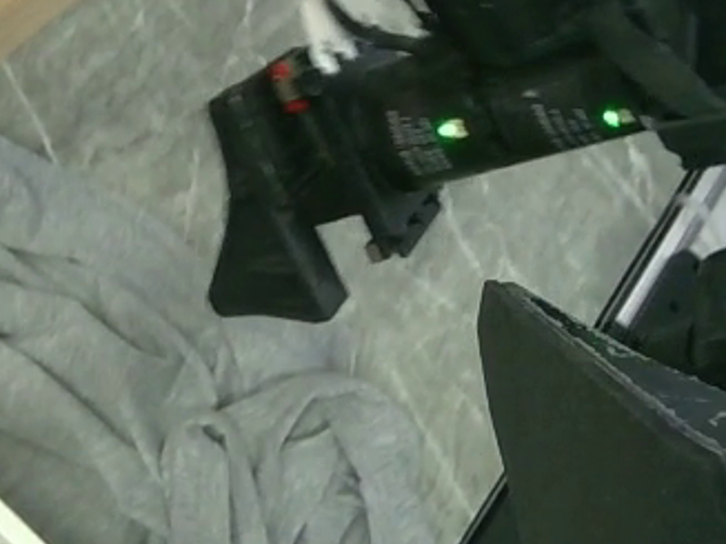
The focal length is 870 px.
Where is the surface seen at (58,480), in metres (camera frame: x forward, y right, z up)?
(0.439, -0.156, -0.107)

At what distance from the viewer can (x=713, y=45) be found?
277 millimetres

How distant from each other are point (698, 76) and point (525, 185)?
33.2cm

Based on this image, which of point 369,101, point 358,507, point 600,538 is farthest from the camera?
point 358,507

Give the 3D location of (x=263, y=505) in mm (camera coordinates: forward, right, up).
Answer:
(447, -51, -117)

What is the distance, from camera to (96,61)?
0.528 metres

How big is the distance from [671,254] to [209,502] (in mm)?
378

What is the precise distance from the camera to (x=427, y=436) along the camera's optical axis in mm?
521

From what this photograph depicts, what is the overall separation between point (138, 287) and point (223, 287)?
10.0 centimetres

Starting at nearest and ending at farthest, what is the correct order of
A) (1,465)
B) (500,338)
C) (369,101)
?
(500,338)
(369,101)
(1,465)

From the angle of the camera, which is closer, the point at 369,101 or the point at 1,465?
the point at 369,101

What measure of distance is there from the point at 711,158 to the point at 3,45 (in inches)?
15.71

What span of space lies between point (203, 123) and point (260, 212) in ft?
0.695

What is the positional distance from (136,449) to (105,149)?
0.604 feet

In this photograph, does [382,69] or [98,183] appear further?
[98,183]

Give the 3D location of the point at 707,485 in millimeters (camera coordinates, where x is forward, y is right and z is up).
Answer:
(78, 29, -18)

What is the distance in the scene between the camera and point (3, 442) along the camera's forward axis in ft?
1.425

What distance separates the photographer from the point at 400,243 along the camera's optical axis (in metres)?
0.370

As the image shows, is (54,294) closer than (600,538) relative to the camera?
No

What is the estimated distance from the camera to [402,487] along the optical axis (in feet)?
1.520

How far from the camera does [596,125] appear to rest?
0.314m

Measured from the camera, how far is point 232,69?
0.561 metres

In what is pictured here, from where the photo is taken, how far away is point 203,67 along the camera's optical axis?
1.817ft
